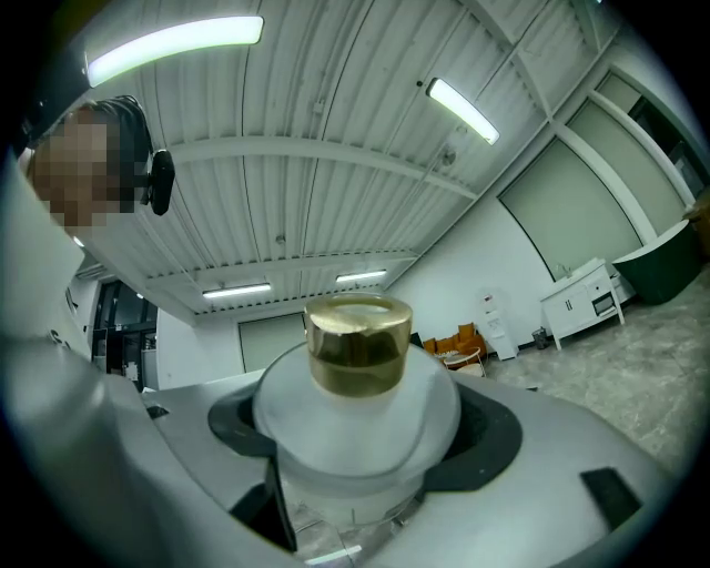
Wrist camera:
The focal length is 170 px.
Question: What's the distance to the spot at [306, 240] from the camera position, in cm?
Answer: about 256.3 centimeters

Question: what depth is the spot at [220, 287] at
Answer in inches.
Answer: about 110.5 inches

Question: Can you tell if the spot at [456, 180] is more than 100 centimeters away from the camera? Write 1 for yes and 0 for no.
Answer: 1

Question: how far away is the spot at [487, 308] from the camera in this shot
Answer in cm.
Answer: about 249.7 centimeters

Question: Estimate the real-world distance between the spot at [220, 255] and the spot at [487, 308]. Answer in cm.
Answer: about 450.6 centimeters

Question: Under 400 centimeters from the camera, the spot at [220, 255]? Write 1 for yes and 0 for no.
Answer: 1

